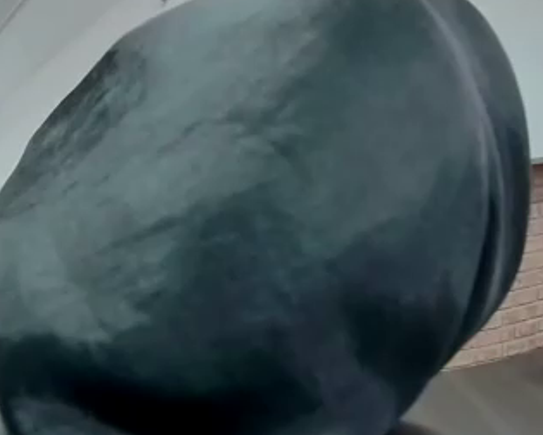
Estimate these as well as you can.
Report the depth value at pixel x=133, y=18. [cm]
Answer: That's 125.4 cm.
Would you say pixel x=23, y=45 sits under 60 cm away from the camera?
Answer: no
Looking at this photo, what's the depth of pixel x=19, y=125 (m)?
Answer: Roughly 1.409 m from the viewpoint.
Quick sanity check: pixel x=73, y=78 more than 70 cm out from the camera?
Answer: yes
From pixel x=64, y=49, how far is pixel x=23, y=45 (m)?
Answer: Looks like 0.338 m.
